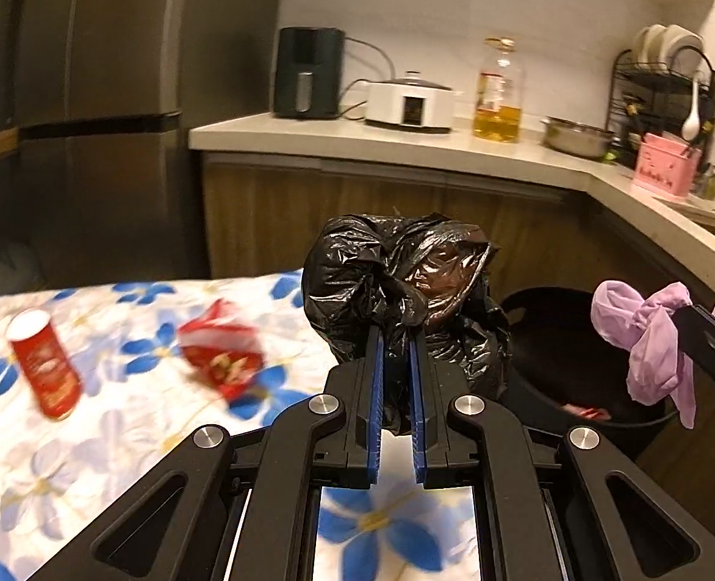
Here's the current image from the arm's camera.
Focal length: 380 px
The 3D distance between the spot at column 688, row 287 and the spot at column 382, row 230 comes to 55 cm.
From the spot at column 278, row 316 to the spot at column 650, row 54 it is 130 cm.
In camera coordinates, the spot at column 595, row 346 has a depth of 40 cm.
